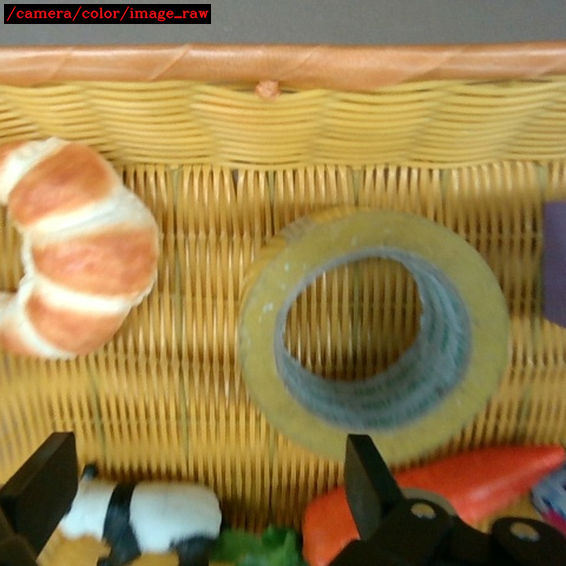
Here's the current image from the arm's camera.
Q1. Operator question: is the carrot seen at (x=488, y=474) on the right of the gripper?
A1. yep

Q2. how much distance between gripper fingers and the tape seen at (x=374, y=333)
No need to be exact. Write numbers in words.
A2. twelve centimetres

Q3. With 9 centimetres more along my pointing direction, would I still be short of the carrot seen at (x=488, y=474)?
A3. nope

